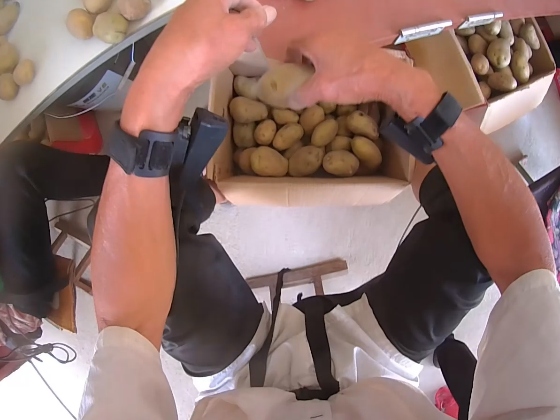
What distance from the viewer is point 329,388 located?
334 millimetres

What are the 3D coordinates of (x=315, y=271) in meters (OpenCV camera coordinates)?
(0.102, 0.176, 0.809)

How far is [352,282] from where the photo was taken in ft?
2.69

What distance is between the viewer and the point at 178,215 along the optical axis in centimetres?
27.9

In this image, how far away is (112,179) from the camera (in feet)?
0.63

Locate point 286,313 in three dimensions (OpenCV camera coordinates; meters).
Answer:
(0.012, 0.175, 0.462)

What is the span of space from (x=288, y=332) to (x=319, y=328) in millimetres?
60

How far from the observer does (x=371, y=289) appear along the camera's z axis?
43.6 centimetres

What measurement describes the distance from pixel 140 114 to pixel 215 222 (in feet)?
2.17

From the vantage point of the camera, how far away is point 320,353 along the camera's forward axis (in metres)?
0.37

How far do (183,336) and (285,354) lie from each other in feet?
0.48

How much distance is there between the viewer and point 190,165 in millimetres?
238

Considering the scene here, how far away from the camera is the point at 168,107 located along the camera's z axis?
7.03 inches

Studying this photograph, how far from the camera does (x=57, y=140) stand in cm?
54.9

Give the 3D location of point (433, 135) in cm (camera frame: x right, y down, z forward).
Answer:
(14.1, -6.6, 23.1)

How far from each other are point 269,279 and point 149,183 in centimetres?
62.9

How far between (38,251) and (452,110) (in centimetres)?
83.6
